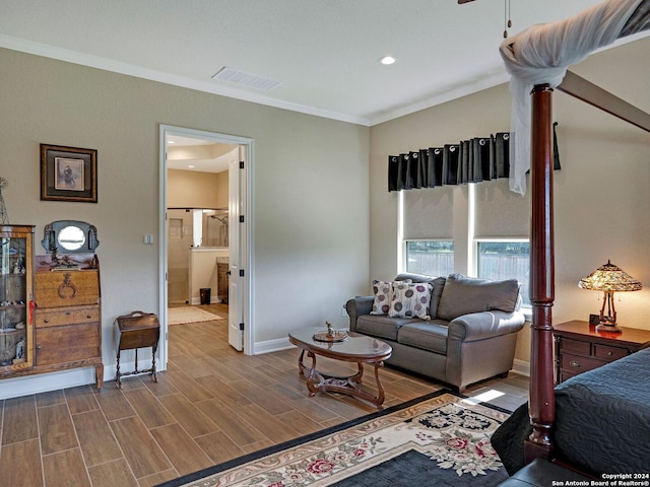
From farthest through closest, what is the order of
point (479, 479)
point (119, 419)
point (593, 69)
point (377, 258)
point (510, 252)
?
point (377, 258) → point (510, 252) → point (593, 69) → point (119, 419) → point (479, 479)

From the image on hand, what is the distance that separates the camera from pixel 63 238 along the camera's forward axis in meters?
3.63

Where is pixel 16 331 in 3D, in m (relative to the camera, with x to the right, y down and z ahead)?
(-2.46, 0.70, 3.22)

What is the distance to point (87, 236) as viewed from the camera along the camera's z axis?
3740mm

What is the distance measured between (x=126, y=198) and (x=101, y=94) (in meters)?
0.98

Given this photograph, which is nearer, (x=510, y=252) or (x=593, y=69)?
(x=593, y=69)

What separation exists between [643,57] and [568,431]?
3213 millimetres

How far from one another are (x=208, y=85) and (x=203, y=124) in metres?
0.42

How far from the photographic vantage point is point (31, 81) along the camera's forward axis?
350 cm

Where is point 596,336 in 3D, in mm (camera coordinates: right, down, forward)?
(1994, 682, 2971)

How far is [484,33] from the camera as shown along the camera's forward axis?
3.28 m

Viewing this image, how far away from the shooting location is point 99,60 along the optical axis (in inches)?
148

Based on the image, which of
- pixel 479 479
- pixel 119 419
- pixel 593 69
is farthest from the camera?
pixel 593 69

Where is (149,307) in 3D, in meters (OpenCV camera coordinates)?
(-1.77, 0.65, 4.08)

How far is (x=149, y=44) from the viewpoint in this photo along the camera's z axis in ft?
11.4

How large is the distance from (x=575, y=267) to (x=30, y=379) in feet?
15.9

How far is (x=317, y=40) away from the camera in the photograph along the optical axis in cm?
340

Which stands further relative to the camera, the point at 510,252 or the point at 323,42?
the point at 510,252

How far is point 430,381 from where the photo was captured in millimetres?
3803

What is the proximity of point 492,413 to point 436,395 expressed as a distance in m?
0.51

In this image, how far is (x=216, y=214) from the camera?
925 centimetres

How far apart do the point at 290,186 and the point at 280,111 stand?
3.01ft

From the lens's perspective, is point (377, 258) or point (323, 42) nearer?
point (323, 42)
